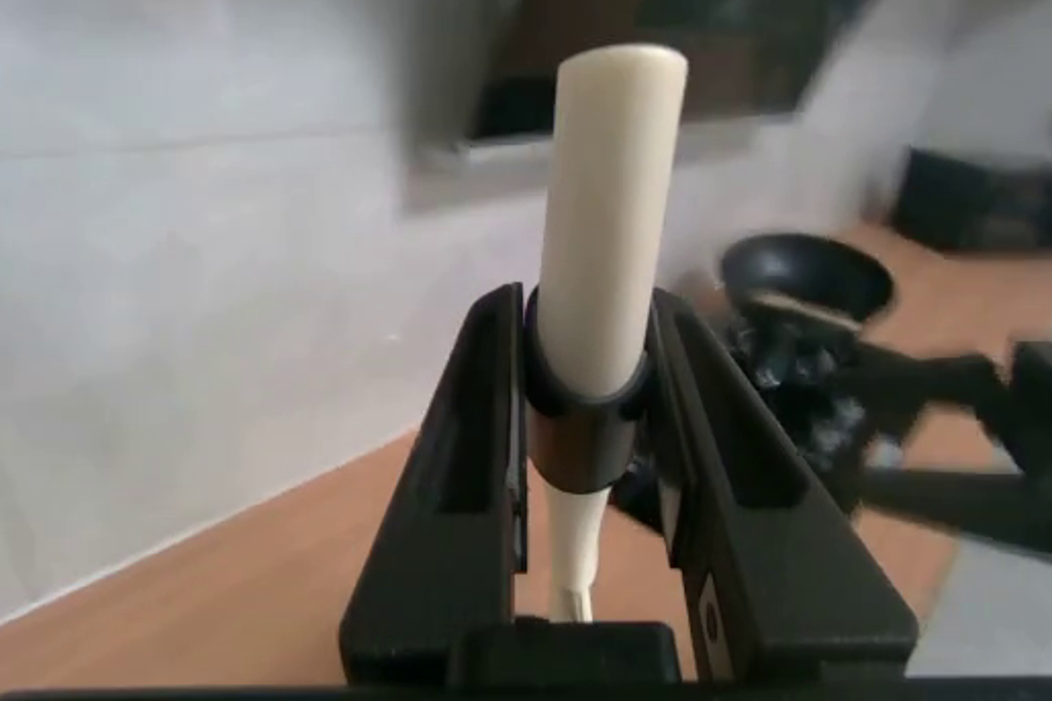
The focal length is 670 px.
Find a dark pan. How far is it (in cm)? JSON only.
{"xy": [805, 274], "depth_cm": 107.3}
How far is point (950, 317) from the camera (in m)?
1.206
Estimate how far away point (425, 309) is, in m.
0.841
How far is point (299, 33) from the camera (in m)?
0.597
